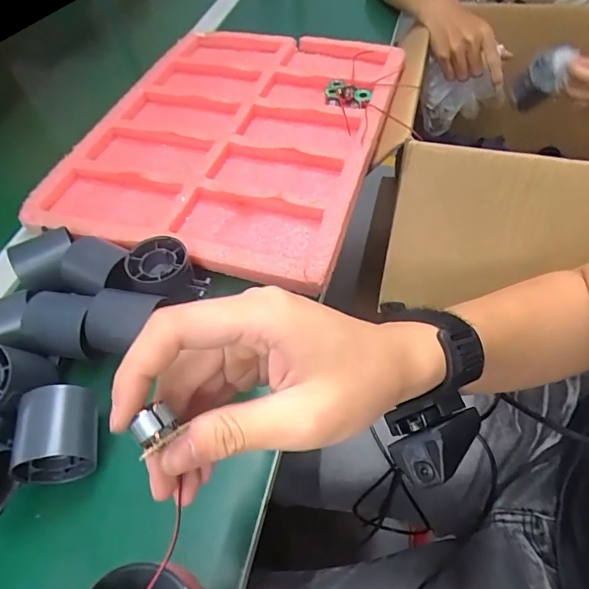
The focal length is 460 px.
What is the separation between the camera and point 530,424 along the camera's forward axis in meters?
0.423

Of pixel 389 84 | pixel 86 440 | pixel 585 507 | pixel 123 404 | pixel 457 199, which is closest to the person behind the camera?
pixel 123 404

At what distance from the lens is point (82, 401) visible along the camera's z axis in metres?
0.340

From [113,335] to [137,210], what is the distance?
166 millimetres

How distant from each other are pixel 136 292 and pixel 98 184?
0.205 metres

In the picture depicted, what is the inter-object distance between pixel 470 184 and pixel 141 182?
358mm

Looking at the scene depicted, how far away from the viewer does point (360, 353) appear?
0.209 metres

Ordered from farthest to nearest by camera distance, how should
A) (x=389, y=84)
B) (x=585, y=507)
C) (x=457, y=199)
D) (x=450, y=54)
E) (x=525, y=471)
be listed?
(x=450, y=54) → (x=389, y=84) → (x=457, y=199) → (x=525, y=471) → (x=585, y=507)

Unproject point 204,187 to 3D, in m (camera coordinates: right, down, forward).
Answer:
(-0.097, -0.115, 0.489)

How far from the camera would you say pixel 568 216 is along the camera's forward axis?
49.1 cm

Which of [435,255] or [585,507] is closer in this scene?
[585,507]

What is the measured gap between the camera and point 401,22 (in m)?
0.800

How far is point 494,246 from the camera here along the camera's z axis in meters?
0.515

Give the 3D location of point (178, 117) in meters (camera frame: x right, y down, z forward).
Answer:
(-0.154, -0.237, 0.612)

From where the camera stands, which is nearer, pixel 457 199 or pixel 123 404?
pixel 123 404

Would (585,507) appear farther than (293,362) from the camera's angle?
Yes

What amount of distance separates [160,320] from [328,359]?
7.2cm

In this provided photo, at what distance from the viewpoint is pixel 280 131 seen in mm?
552

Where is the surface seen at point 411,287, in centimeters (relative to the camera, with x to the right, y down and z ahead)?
(13.7, -0.8, 53.5)

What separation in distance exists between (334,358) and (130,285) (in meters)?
0.255

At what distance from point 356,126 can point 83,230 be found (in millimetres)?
328

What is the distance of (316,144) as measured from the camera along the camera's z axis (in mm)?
533

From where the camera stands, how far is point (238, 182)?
1.633ft
